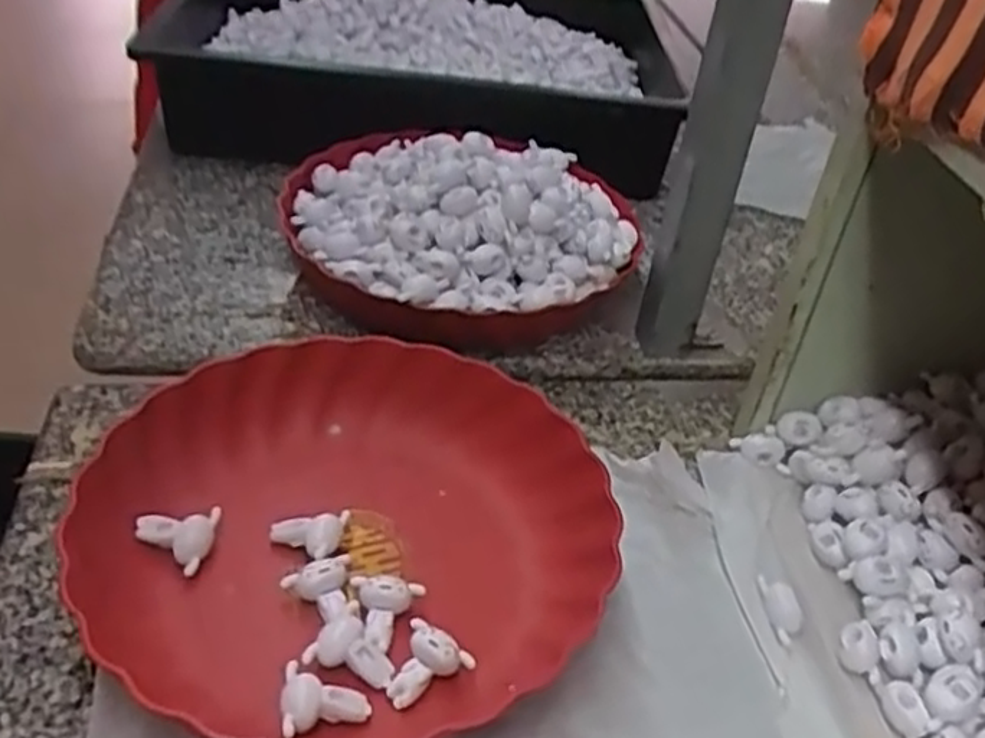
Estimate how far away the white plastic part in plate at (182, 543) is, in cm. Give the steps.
Edges: (135, 535), (215, 535)
True size ≈ 3.8 cm
Size in the image = 215 - 135 = 80 px
Focal length ≈ 920 px
Depth = focal length × true size / size in the image = 920 × 3.8 / 80 = 43.7 cm
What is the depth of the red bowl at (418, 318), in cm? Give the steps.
Edges: (279, 193), (637, 266)
True size ≈ 25.0 cm
Size in the image = √((637 - 279)² + (266 - 193)²) = 365 px
Depth = focal length × true size / size in the image = 920 × 25.0 / 365 = 63.0 cm
